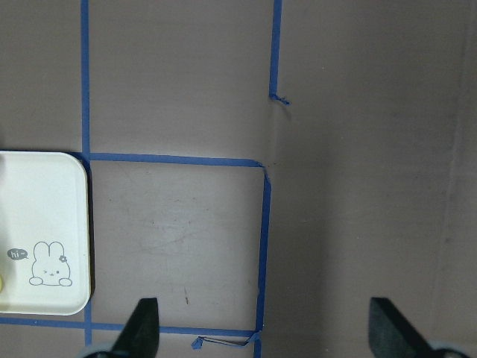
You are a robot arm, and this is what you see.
Input: how far to the small rabbit drawing at [50, 268] from the fingertips
I need it in cm.
Output: 42
